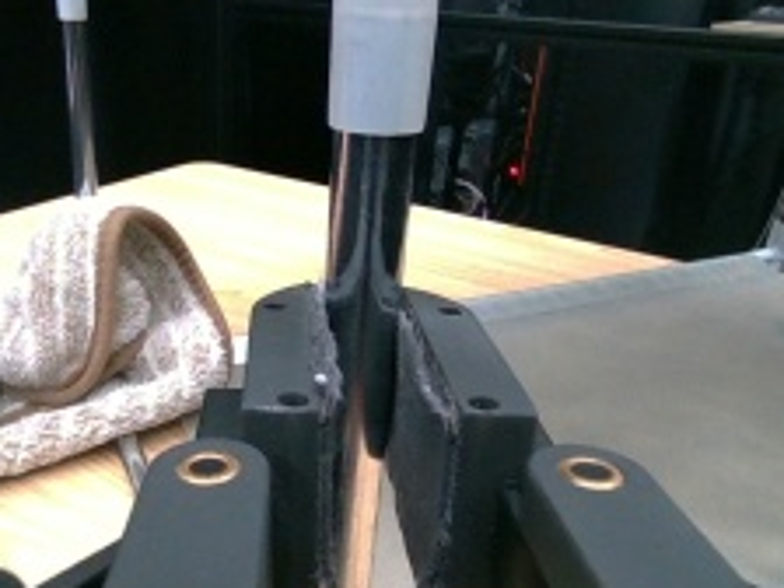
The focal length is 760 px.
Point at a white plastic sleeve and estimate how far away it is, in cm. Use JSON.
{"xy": [386, 19], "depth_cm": 8.3}
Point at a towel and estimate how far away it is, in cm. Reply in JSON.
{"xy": [61, 355], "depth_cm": 32.5}
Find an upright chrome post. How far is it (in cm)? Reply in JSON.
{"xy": [358, 281], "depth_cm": 9.4}
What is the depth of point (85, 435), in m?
0.31
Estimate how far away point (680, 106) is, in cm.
148.1
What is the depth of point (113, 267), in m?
0.32
